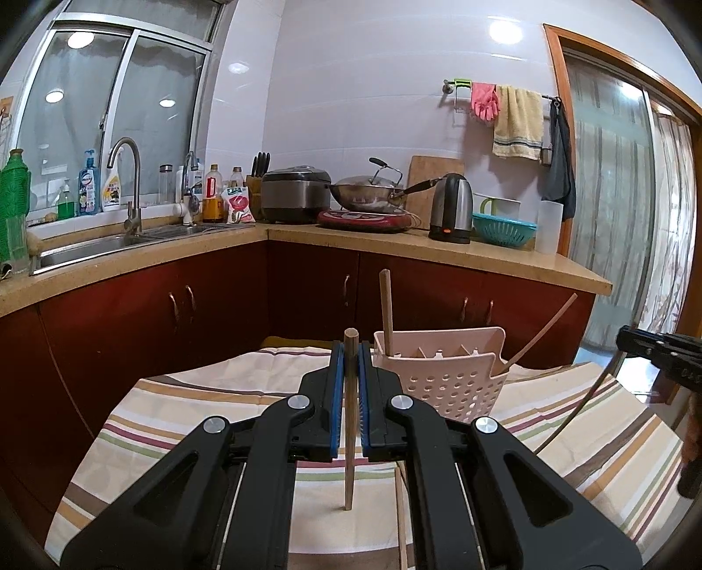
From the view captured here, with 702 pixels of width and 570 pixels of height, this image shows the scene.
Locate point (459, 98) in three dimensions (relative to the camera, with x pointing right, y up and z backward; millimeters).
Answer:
(506, 865, -977)

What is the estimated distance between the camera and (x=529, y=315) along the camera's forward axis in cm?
62.8

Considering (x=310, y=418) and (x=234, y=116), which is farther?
(x=234, y=116)

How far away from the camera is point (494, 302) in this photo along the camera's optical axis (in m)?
0.664

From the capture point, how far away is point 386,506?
21.5cm

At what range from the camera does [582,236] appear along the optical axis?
1.090 meters

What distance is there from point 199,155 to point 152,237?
72.7cm

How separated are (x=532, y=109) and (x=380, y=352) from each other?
1243 mm

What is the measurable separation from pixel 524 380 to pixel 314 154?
1.415 m

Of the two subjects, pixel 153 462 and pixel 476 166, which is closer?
pixel 153 462

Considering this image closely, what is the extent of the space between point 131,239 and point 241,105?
3.552 feet

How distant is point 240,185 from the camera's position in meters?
1.113

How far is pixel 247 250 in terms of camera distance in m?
0.833

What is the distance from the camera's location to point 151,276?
518 mm

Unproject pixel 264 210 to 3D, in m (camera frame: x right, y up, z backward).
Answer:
(-0.354, 0.296, -1.035)

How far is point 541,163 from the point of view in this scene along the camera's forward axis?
897 mm

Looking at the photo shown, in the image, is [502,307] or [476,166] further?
[476,166]
